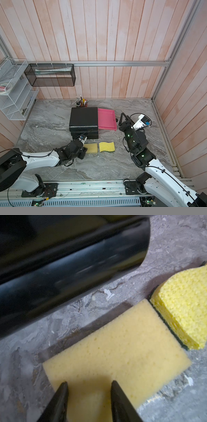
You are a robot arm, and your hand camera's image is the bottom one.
Projected onto the approach axis, the distance from the fingertips to the pale rectangular sponge seen at (119,351) comes to 1.7 cm.
Right now, the bright yellow wavy sponge seen at (206,297) is 14.4 cm from the gripper tips.
In the gripper's camera frame, the direction toward the pale rectangular sponge seen at (119,351) is up.
To center on the pale rectangular sponge seen at (119,351), the arm must translate right.
